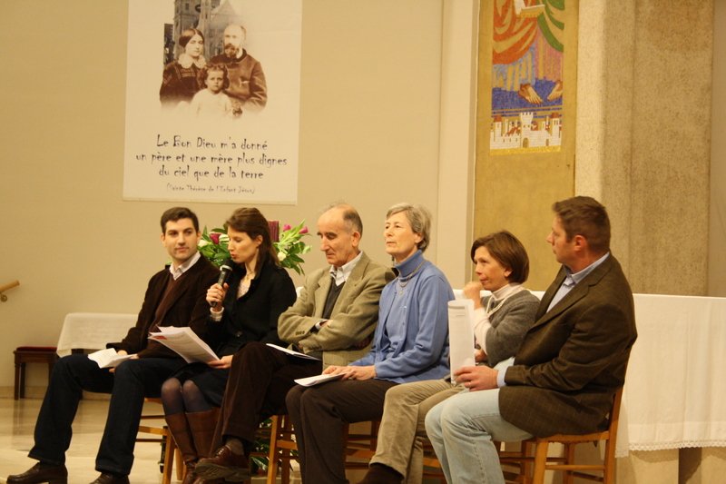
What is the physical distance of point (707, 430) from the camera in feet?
23.4

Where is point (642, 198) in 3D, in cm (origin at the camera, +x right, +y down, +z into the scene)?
(177, -28, 1096)

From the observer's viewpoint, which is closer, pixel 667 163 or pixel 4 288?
pixel 667 163

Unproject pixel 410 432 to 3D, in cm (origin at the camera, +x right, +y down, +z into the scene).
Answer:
(17, 70, 632)

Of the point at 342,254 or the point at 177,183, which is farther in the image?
the point at 177,183

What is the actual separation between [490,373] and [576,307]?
51cm

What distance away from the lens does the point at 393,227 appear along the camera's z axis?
7.10 meters

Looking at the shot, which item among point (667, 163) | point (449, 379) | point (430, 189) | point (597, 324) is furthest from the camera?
point (430, 189)

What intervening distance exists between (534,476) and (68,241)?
8955 mm

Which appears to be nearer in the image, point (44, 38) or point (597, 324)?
point (597, 324)

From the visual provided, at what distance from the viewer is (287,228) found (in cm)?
925

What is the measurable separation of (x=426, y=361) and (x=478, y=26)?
659 cm

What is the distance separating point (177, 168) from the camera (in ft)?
46.3

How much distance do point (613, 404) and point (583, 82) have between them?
17.8 ft

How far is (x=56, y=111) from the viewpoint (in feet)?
46.7

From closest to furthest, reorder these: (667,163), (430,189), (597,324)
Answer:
(597,324)
(667,163)
(430,189)

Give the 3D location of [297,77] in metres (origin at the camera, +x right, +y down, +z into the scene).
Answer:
(-0.54, -1.35, 14.21)

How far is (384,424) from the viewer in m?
6.33

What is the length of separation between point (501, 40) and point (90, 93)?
369 cm

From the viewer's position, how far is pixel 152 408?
45.3 feet

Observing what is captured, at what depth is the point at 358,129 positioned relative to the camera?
14.2m

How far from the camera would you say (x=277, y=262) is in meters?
8.16

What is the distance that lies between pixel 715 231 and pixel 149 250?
16.2 feet
